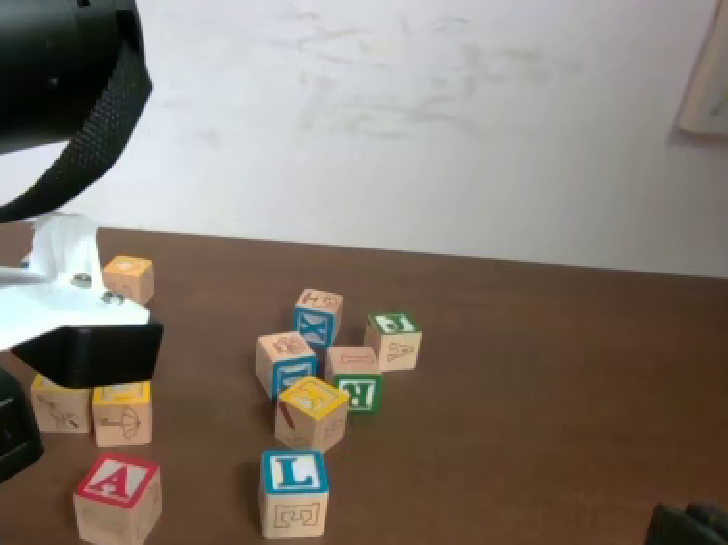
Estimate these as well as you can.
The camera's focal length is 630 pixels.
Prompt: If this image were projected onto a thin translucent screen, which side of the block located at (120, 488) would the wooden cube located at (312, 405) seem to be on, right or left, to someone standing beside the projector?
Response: right

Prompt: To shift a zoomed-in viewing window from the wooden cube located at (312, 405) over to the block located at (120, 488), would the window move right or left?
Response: left

